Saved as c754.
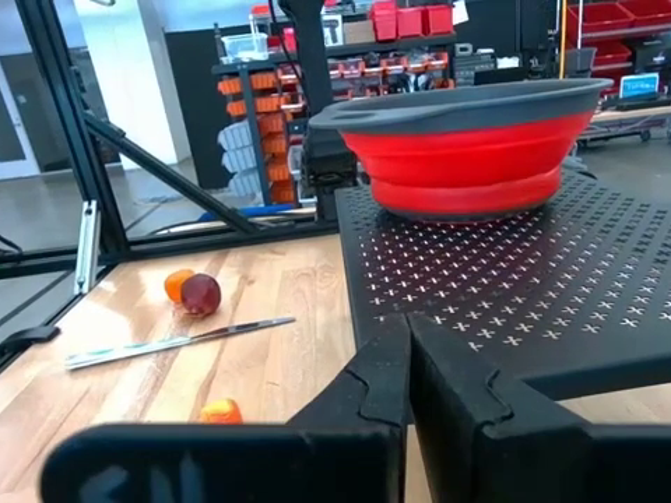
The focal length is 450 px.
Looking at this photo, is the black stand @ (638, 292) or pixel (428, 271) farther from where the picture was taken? Pixel (428, 271)
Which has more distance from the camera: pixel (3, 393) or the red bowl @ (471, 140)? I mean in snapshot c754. Pixel (3, 393)
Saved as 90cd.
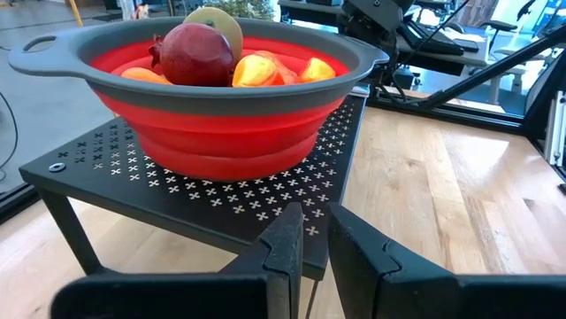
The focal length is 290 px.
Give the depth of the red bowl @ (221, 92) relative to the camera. 125 mm
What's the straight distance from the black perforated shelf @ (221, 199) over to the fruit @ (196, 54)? 92 mm
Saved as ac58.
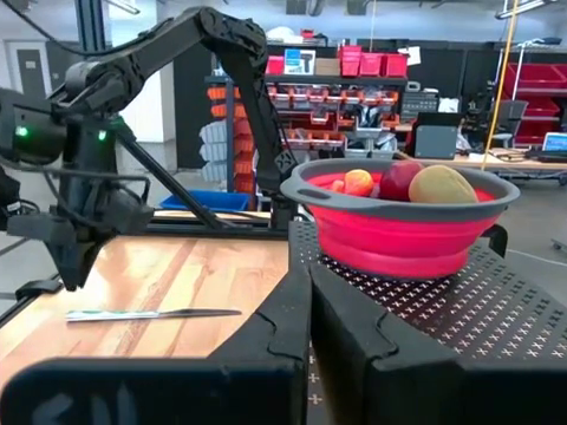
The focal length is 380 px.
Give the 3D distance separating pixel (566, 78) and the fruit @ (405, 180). 4778 mm
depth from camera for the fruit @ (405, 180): 370 mm
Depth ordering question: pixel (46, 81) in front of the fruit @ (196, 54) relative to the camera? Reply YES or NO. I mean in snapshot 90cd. NO
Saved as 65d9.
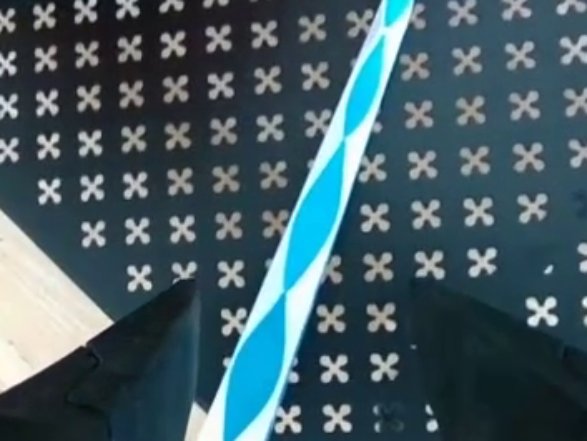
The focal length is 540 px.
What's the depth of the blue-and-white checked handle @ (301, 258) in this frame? 121 mm
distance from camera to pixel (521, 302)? 122 mm
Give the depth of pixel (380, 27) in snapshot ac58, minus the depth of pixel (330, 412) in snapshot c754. 4691 mm
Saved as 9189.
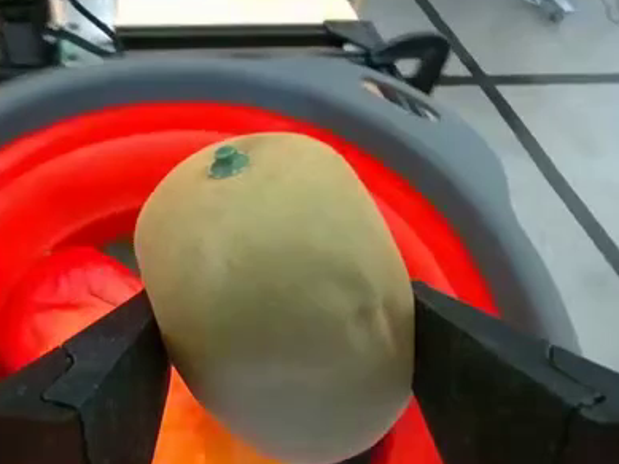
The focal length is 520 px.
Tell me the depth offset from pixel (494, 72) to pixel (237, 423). -2240 mm
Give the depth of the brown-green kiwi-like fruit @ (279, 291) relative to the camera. 74 mm
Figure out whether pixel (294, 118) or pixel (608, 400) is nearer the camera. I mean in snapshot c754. Pixel (608, 400)
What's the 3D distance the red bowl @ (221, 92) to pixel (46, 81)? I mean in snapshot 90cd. 3405 mm
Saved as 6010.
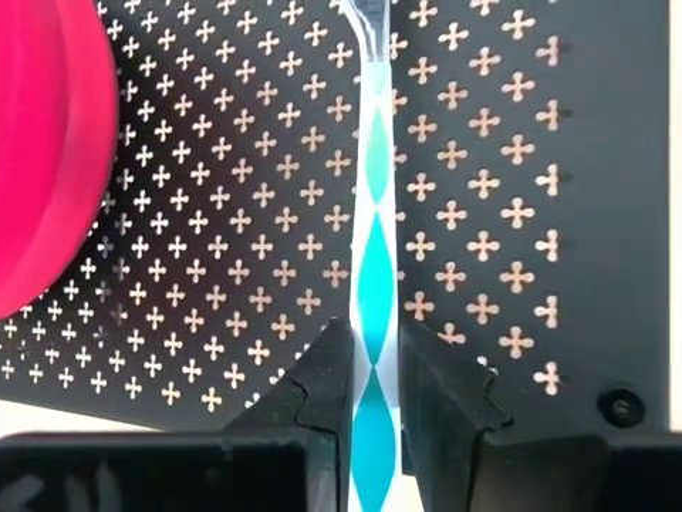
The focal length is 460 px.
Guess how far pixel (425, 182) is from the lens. 127 mm
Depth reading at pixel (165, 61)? 157 mm
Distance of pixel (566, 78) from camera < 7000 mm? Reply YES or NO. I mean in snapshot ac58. YES
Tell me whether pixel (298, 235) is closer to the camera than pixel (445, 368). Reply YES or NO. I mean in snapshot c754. NO
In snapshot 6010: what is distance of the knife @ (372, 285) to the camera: 109 mm
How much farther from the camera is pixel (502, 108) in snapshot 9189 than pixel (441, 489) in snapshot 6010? 2100 mm
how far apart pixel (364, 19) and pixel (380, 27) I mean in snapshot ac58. 230 mm
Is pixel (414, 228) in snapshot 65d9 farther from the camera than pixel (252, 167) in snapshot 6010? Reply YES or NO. NO
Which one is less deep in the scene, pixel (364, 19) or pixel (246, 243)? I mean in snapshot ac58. Pixel (246, 243)
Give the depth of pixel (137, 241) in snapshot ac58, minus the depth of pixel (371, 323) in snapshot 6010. 651 mm
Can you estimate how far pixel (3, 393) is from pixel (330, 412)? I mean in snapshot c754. 512 mm
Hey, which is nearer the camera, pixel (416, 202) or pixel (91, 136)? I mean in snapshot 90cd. Pixel (91, 136)
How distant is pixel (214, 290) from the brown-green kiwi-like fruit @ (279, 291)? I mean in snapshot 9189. 9 mm
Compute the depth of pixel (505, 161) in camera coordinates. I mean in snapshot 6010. 120 mm
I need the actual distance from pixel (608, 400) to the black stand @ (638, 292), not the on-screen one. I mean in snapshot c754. 173 mm
